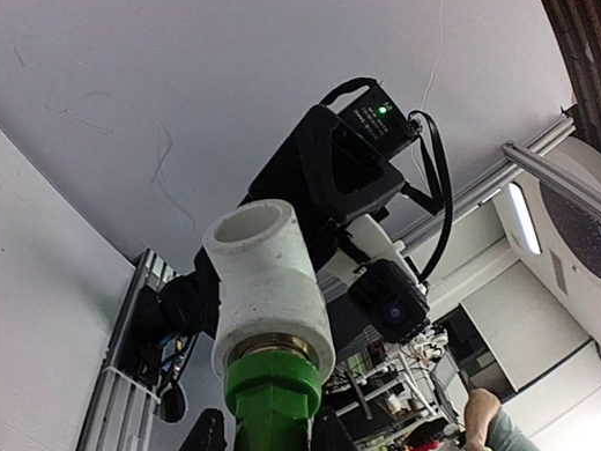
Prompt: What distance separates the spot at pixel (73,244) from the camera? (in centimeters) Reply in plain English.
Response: The depth of the spot at pixel (73,244) is 58.5 centimeters.

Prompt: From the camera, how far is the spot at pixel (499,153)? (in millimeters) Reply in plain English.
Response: In this image, the depth of the spot at pixel (499,153) is roughly 735 millimeters.

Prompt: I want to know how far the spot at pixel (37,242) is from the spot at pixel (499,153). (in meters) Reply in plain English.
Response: The vector from the spot at pixel (37,242) to the spot at pixel (499,153) has a length of 0.862 meters.

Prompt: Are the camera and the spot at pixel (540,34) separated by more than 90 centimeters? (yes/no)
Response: No.

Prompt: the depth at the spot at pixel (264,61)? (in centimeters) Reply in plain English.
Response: The camera sees the spot at pixel (264,61) at a depth of 60.1 centimeters.

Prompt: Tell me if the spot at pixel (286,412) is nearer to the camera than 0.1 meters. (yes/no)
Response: Yes.

